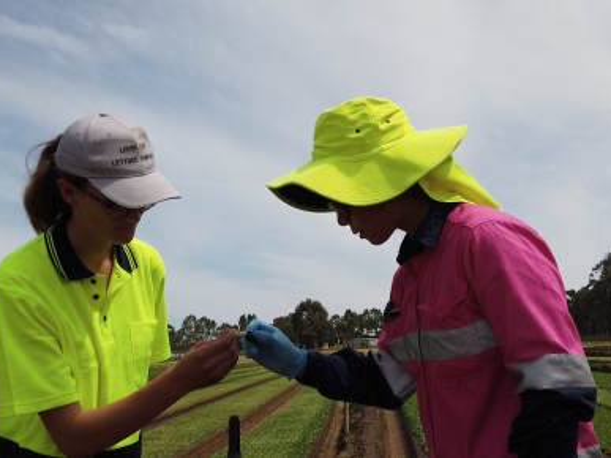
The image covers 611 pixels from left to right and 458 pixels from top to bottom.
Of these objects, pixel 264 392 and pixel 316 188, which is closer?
pixel 316 188

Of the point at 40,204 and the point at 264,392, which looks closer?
the point at 40,204

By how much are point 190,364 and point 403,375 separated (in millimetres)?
876

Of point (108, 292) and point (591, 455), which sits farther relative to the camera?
point (108, 292)

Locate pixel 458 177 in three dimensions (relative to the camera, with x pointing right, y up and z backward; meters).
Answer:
(0.49, 0.17, -2.03)

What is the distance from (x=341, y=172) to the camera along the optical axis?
2.03 m

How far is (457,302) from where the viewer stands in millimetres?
1814

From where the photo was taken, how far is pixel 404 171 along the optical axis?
194cm

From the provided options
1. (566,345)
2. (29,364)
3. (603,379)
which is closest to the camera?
(566,345)

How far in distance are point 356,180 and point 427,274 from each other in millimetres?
373

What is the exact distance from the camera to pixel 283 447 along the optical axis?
1371 centimetres

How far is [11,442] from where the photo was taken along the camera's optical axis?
1917 mm

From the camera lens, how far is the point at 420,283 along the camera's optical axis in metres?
2.06

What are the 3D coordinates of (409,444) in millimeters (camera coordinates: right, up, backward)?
(2341, -4823, -14174)

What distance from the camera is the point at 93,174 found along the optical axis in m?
1.98

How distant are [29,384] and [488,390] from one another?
1.29 m

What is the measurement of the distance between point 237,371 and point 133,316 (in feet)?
198

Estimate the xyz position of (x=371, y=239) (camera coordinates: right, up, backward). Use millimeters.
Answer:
(229, -35, -2177)

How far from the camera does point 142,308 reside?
2.29 metres

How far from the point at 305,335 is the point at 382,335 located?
64189 mm

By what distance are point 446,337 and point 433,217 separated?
380mm

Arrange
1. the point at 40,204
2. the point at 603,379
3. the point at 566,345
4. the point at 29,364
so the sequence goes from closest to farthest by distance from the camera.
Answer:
the point at 566,345, the point at 29,364, the point at 40,204, the point at 603,379

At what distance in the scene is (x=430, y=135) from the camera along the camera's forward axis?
6.67ft
